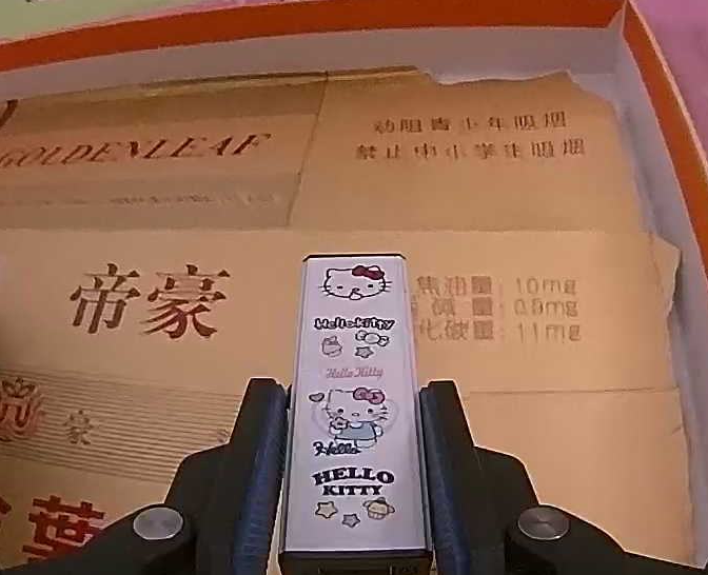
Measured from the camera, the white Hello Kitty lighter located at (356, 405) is 0.123 m away.
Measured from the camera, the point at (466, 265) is 0.174 m away.
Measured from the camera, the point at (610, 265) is 0.169 m away.
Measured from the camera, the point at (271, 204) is 0.197 m away.
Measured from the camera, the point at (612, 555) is 0.073 m away.
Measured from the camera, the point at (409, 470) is 0.114 m away.
